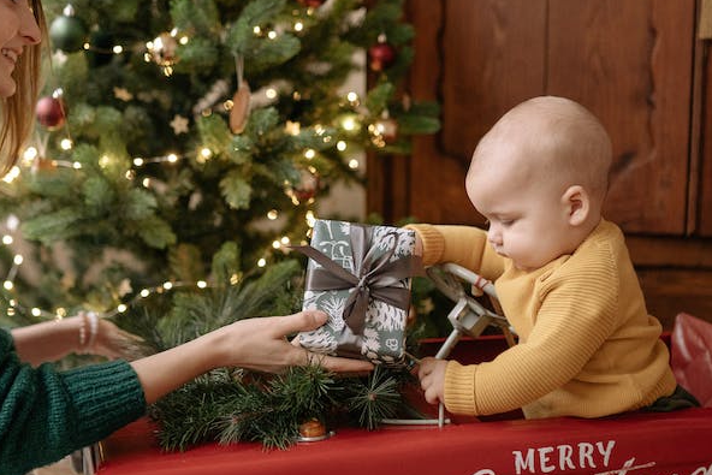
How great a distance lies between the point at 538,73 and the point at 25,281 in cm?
136

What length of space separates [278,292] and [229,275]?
0.50 m

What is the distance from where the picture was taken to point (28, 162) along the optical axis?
1922 millimetres

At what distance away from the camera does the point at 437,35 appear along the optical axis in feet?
8.07

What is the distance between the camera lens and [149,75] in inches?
81.2

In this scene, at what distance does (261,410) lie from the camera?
3.72 ft

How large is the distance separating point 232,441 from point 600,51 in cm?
162

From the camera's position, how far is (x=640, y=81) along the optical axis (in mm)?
2374

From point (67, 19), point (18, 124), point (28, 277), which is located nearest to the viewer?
point (18, 124)

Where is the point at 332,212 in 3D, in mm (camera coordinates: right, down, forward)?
(-64, -68, 2540)

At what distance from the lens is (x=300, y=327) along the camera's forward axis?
113 centimetres

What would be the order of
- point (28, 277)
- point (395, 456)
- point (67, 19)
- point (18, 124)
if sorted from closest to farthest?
point (395, 456) → point (18, 124) → point (67, 19) → point (28, 277)

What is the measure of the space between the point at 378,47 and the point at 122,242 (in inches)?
29.6

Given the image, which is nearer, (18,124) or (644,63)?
(18,124)

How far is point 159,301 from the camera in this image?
2.05 metres

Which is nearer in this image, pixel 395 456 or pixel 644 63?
pixel 395 456

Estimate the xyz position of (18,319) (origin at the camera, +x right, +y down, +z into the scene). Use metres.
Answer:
(-0.72, 0.17, 1.97)

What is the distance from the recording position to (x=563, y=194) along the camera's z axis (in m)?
1.23

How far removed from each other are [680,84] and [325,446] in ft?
5.25

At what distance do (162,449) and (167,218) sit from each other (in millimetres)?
1027

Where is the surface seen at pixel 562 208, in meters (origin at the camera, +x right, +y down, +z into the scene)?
(0.26, -0.04, 1.23)

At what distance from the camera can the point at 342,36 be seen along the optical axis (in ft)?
7.23

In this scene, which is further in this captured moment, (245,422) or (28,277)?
(28,277)
